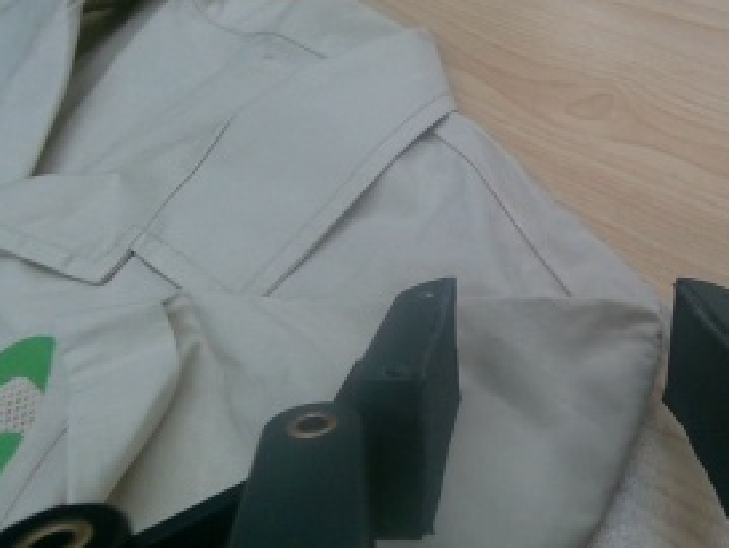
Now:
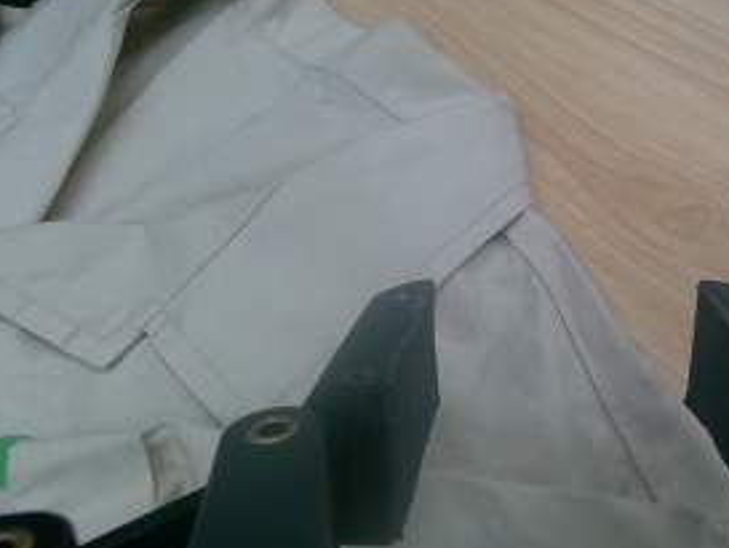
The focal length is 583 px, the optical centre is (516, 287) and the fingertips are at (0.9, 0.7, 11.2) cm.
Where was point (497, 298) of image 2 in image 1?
[431, 179]
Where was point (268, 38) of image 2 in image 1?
[211, 20]
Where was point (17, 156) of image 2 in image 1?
out of view
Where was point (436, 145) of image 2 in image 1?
[366, 69]
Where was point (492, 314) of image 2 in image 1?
[429, 192]
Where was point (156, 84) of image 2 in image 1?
[115, 67]
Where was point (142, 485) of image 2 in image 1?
[166, 342]
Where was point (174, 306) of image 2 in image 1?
[155, 224]
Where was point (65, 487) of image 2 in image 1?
[102, 345]
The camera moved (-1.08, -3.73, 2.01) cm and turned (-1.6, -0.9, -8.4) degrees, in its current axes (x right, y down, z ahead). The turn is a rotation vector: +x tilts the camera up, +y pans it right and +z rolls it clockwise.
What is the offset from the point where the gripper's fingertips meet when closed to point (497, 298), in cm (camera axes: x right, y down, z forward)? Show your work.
In image 1: (431, 179)
Lens distortion: small
Without the rotation = (431, 179) rotated by (1.6, 0.9, 8.4) degrees = (458, 152)
Disparity in y = 152 - 298 = -146 px
Pixels from centre = 152 - 287 = -135 px
Depth = (focal length * move down - pixels from centre * move ahead) / disparity = (583 * (-3.73) - (-135) * 2.01) / (-146) = (-2174.59 - (-271.35)) / (-146) = -1903.24 / (-146) = 13.0 cm
Right of the camera = (x - centre x) * depth / focal length = (497 - 516) * 13.0 / 583 = -0.4 cm
Down from the camera = (y - centre y) * depth / focal length = (298 - 287) * 13.0 / 583 = 0.2 cm
Offset = (right, down, depth) - fingertips = (-0.4, 0.2, 13.0) - (0.9, 0.7, 11.2) = (-1.3, -0.5, 1.8) cm
Would closing now pinch that exact spot? no
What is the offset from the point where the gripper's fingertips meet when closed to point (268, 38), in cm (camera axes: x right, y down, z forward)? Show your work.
In image 1: (211, 20)
Lens distortion: small
Without the rotation = (211, 20) rotated by (1.6, 0.9, 8.4) degrees = (262, -39)
Disparity in y = -39 - 38 = -77 px
Pixels from centre = -39 - 287 = -326 px
Depth = (focal length * move down - pixels from centre * move ahead) / disparity = (583 * (-3.73) - (-326) * 2.01) / (-77) = (-2174.59 - (-655.26)) / (-77) = -1519.33 / (-77) = 19.7 cm
Right of the camera = (x - centre x) * depth / focal length = (268 - 516) * 19.7 / 583 = -8.4 cm
Down from the camera = (y - centre y) * depth / focal length = (38 - 287) * 19.7 / 583 = -8.4 cm
Offset = (right, down, depth) - fingertips = (-8.4, -8.4, 19.7) - (0.9, 0.7, 11.2) = (-9.3, -9.1, 8.5) cm
Would closing now pinch that exact spot? no
